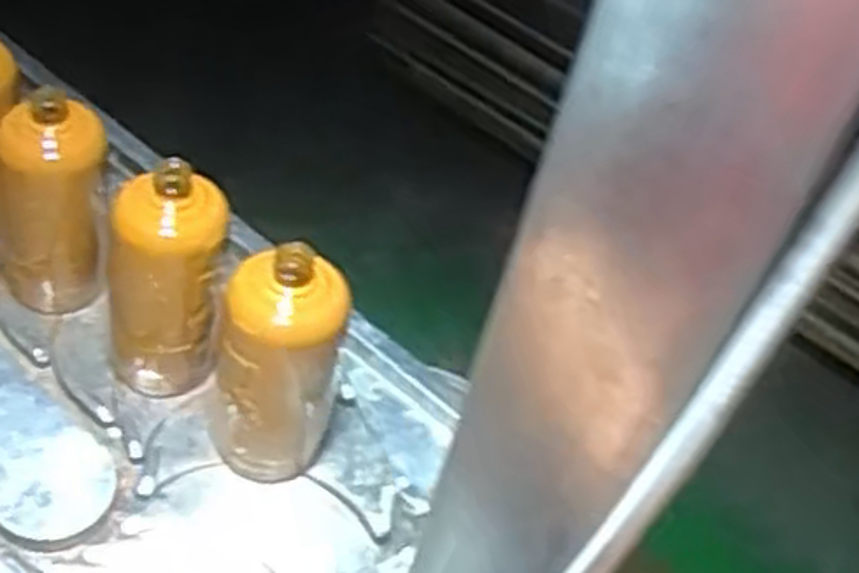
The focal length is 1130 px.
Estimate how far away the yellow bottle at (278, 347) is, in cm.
77.2
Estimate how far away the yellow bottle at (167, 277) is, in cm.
81.0
